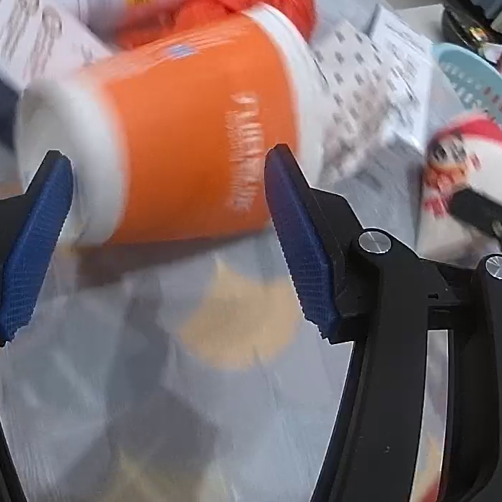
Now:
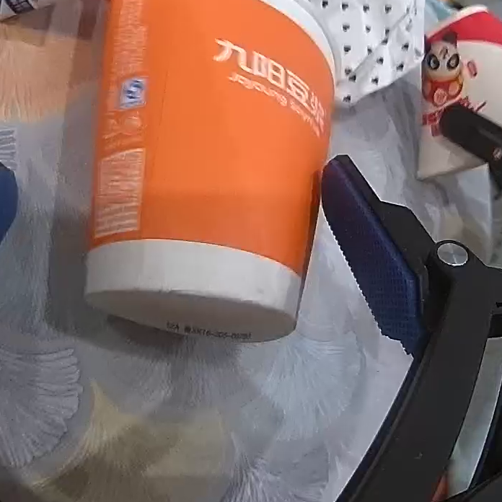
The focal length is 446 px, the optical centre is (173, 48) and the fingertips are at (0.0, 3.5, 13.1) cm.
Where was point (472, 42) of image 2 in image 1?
[475, 138]
